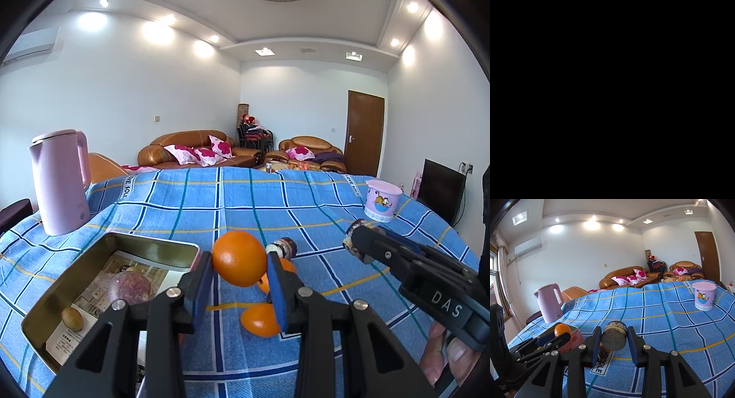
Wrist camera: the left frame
Taking depth into account, what's the distance between the reddish round fruit at (133, 286) and point (144, 133) (feet)? Round it. Answer: Straight line: 9 feet.
Taking depth into account, what's the distance between point (363, 177) and the blue checked cloth at (306, 208) (feet)? Round it. Answer: Straight line: 1 foot.
Taking depth into account, what's the distance between point (163, 95) and point (279, 294) (feet)? Round it. Answer: Straight line: 10 feet.
Taking depth into account, what's the distance between point (214, 125) and point (377, 130) (feet)? Round it. Answer: Straight line: 12 feet.
farther from camera: the reddish round fruit at (133, 286) than the blue checked cloth at (306, 208)? Answer: No
Find the depth of point (163, 95). (in feet) Round it. Answer: 8 feet, roughly.
